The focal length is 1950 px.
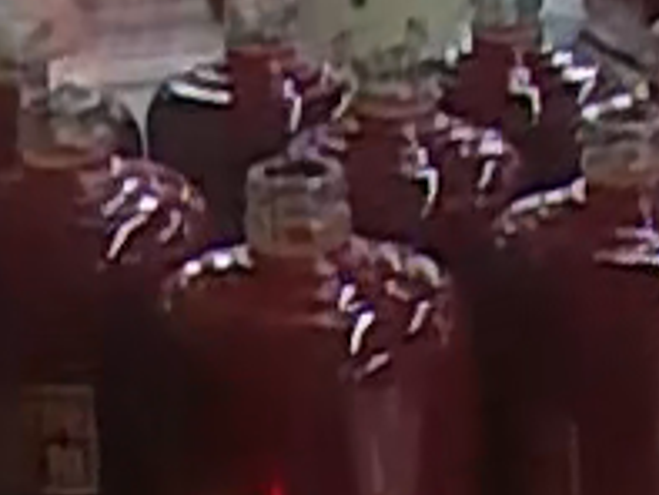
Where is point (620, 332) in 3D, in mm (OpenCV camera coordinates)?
(76, 22, 508)

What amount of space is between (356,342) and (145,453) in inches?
3.92

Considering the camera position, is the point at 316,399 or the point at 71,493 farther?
the point at 71,493

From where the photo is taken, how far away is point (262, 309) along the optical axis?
0.492 metres

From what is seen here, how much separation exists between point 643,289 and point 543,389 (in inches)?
1.54

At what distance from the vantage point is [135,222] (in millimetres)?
562

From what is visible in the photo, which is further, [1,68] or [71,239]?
[1,68]

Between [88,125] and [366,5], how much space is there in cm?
71.6

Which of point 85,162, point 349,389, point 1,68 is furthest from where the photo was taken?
point 1,68

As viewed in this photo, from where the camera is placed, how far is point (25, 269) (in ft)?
1.818

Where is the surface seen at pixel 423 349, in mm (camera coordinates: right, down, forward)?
(23, 25, 485)

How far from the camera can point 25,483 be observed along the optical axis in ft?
1.829

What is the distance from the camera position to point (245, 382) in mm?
512

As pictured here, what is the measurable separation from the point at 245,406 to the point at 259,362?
20 mm

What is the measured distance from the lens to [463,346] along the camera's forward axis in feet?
1.586

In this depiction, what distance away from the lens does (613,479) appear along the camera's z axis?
1.710 feet

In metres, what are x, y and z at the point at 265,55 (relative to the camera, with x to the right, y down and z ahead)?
(-0.024, -0.071, 0.734)

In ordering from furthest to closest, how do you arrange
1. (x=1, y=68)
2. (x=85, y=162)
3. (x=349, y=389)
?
(x=1, y=68) > (x=85, y=162) > (x=349, y=389)

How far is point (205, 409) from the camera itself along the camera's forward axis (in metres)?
0.528

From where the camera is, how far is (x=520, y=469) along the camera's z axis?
1.656ft

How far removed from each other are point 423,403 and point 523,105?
222 millimetres

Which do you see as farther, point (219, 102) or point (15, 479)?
point (219, 102)

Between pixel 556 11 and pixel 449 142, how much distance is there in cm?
62.8
